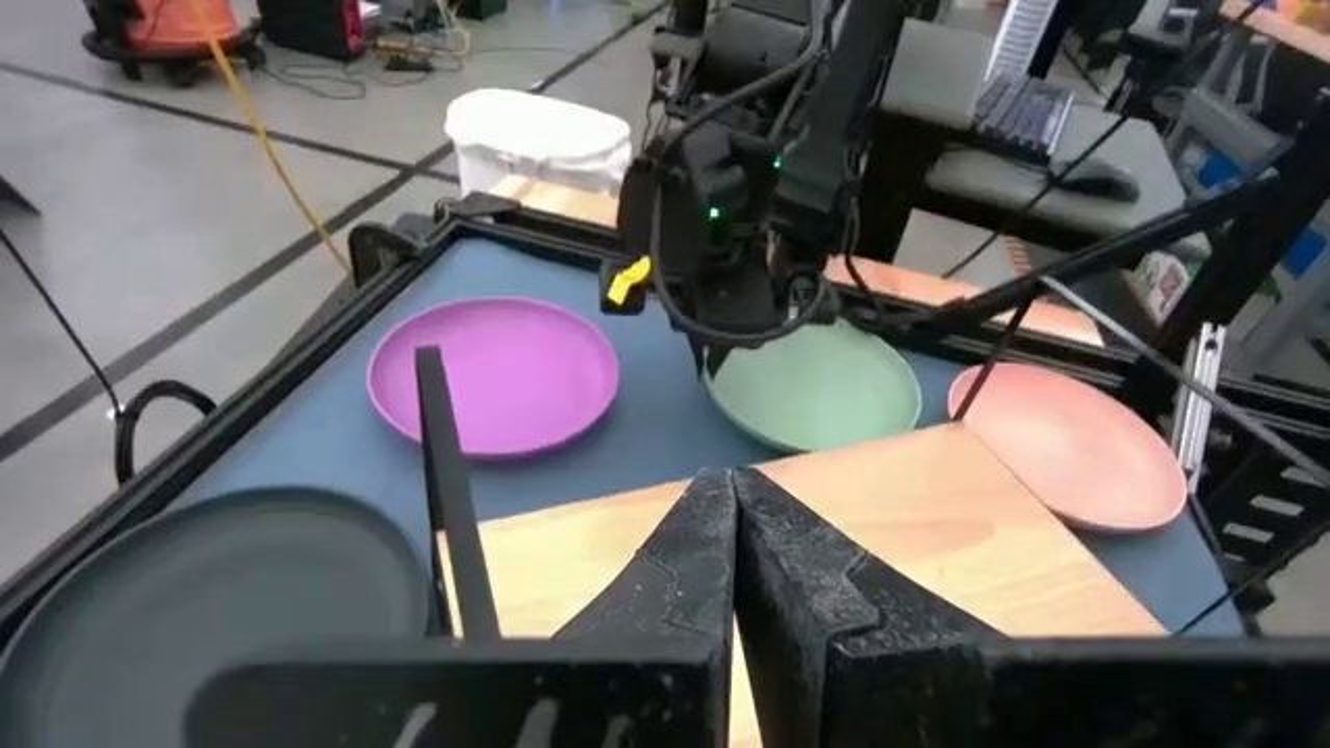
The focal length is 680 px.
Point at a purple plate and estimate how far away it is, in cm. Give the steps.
Location: (528, 356)
Endpoints: (368, 378), (618, 378)
Size in the image = 618 − 368 = 250 px
True size ≈ 19.5 cm
Depth = focal length × true size / size in the image = 680 × 19.5 / 250 = 53.0 cm
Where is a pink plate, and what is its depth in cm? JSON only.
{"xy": [1092, 460], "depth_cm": 60.0}
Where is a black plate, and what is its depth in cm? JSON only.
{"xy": [275, 568], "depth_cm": 40.1}
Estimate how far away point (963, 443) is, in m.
0.535
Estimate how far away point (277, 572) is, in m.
0.399
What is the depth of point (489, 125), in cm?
159.4
